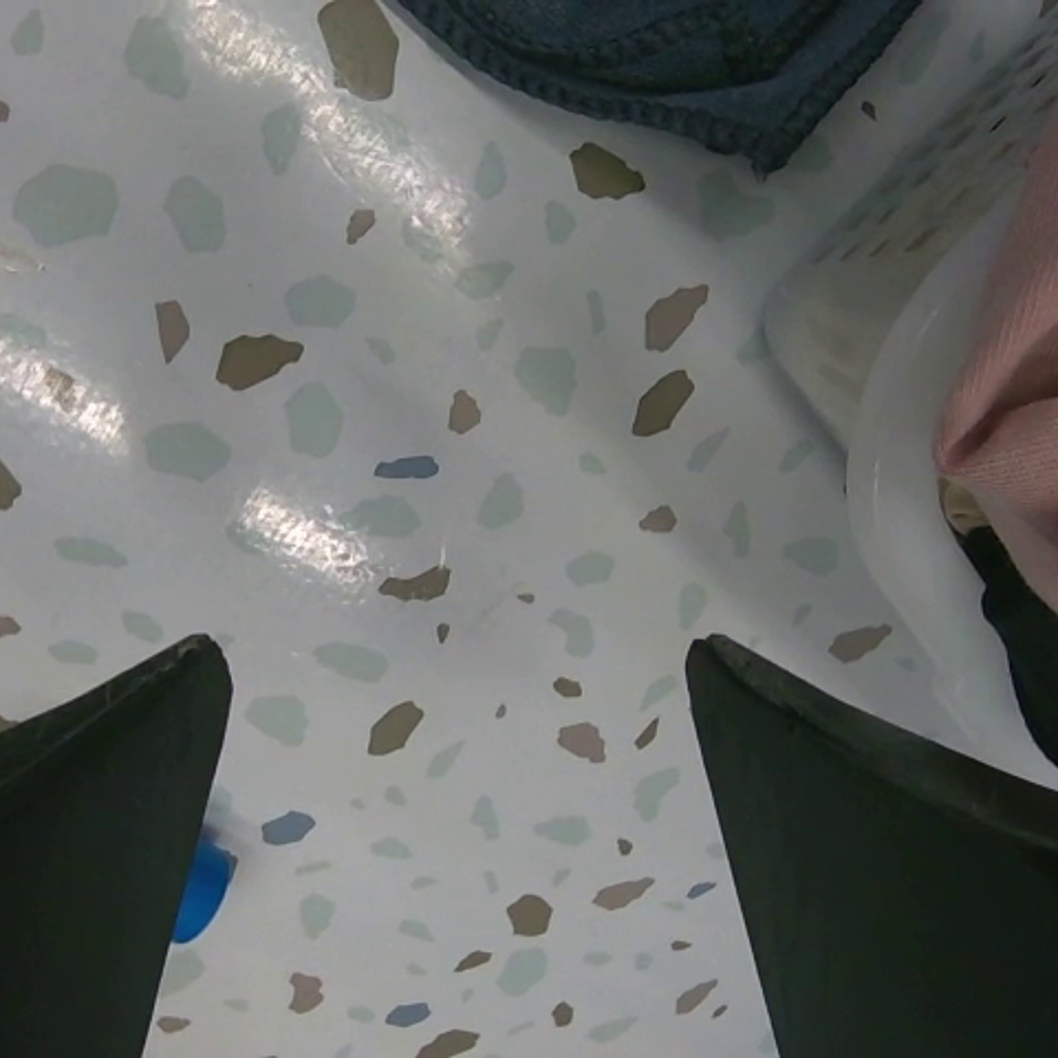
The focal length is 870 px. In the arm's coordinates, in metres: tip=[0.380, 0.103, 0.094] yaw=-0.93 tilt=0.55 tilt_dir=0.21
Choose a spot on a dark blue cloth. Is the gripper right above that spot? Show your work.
Dark blue cloth: at (737, 76)
Going straight down, the gripper lands at: (377, 493)
Error right in the picture ≈ 0.068 m
Error up in the picture ≈ 0.094 m
Picture right, in the arm's axes = (cos(yaw), sin(yaw)) = (cos(-0.93), sin(-0.93)) = (0.598, -0.802)
Picture up, in the arm's axes = (-sin(yaw), cos(yaw)) = (0.802, 0.598)
Move = error right · picture right + error up · picture up = 0.068 · (0.598, -0.802) + 0.094 · (0.802, 0.598) = (0.116, 0.002) m
Goal = tip + move = (0.380, 0.103) + (0.116, 0.002) = (0.496, 0.105) m
Length of the move = √(0.116² + 0.002²) = 0.116 m
Lined up (within 0.02 m)? 0.116 ≥ 0.02, so no
